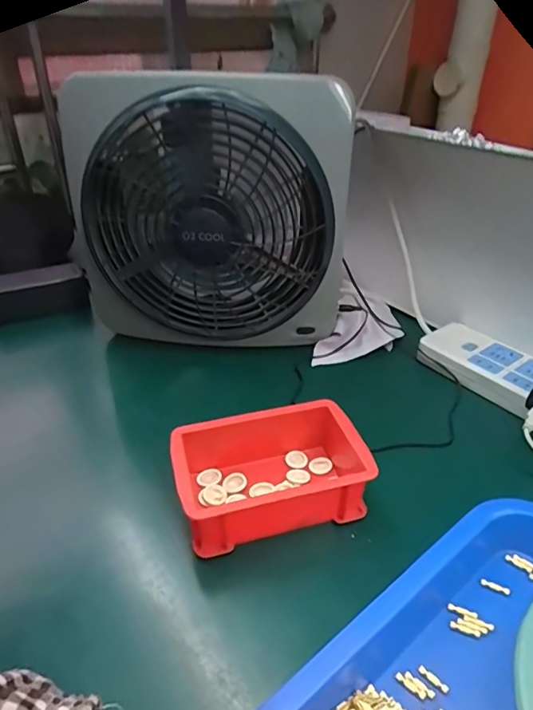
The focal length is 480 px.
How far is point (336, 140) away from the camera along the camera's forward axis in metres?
0.474

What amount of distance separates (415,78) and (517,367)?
78.38 inches

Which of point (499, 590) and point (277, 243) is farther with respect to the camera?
point (277, 243)

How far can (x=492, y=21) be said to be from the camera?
2069 mm

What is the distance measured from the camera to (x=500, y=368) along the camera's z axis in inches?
20.65

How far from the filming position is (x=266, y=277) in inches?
22.28

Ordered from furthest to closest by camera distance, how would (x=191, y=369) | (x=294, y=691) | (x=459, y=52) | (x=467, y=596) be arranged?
(x=459, y=52) > (x=191, y=369) > (x=467, y=596) > (x=294, y=691)

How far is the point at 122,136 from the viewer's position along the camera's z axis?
19.85 inches

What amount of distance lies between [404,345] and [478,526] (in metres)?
0.289

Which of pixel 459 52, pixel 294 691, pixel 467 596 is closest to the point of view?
pixel 294 691

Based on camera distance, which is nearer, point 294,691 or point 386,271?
point 294,691

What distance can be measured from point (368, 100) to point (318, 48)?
0.570m

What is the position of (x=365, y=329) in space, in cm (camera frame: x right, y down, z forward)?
(12.4, -3.2, 60.4)

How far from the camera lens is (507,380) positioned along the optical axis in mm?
510

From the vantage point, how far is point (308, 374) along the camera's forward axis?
58.1 cm

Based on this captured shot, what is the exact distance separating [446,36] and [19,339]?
90.79 inches

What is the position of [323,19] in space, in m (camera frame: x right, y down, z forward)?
(0.233, -1.372, 1.982)

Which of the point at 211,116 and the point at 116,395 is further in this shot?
the point at 116,395

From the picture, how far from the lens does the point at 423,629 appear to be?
1.035 ft

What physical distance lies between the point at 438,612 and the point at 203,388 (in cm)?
42.4

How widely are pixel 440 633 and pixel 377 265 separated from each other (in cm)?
47.1

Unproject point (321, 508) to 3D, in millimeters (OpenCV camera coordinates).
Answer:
(42, 119, 375)

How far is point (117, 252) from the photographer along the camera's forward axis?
1.841 ft
